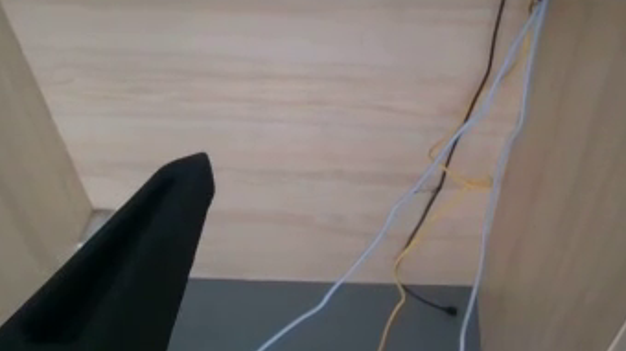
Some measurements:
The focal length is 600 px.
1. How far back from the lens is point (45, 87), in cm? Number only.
101.8
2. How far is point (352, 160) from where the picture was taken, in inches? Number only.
40.8
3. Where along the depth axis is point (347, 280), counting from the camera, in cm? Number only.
127.2
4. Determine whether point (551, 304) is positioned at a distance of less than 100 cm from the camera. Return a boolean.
true
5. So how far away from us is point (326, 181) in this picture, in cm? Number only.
108.0
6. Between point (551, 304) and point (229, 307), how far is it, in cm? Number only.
72.4
